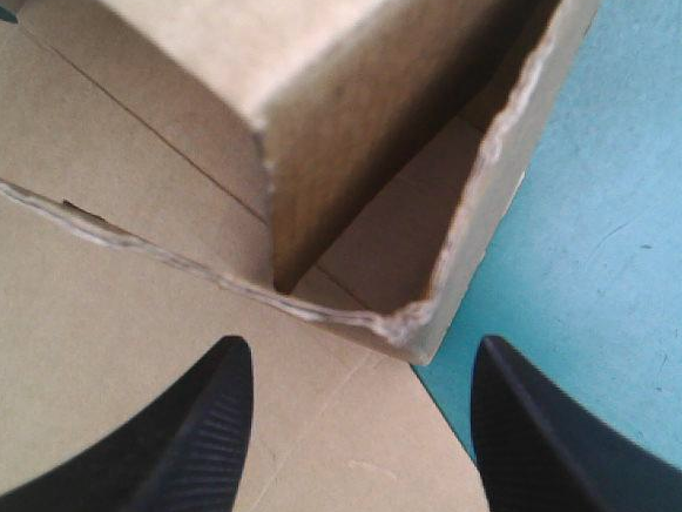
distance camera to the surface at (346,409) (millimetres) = 278
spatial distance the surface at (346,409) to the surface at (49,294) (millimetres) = 173
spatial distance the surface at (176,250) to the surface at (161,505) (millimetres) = 242
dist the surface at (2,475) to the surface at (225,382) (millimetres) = 288
